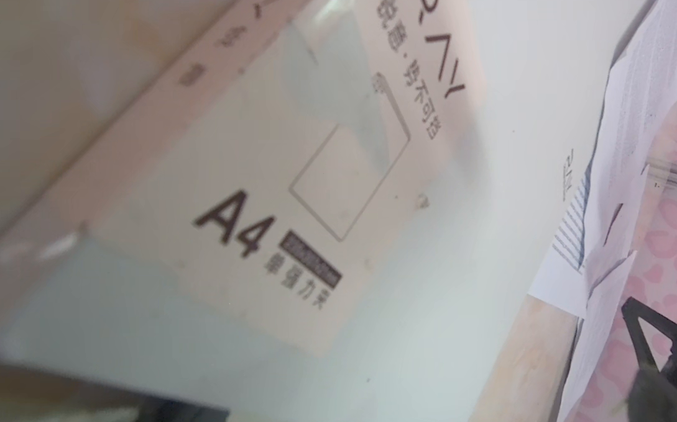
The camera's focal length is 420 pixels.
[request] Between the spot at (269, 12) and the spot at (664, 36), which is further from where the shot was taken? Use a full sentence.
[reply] Of the spot at (664, 36) and the spot at (269, 12), the camera is farther from the spot at (664, 36).
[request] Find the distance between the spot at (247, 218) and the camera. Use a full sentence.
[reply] The spot at (247, 218) sits 7.3 centimetres from the camera.
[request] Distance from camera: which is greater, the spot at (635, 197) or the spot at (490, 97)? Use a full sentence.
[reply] Of the spot at (635, 197) and the spot at (490, 97), the one with the larger depth is the spot at (635, 197).
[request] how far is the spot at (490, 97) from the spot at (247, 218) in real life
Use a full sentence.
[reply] The distance of the spot at (247, 218) from the spot at (490, 97) is about 7.7 centimetres.
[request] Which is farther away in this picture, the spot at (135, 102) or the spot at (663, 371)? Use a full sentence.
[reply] Of the spot at (135, 102) and the spot at (663, 371), the camera is farther from the spot at (663, 371).
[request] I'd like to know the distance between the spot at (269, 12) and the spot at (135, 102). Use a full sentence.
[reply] The segment joining the spot at (269, 12) and the spot at (135, 102) has a length of 2.5 centimetres.
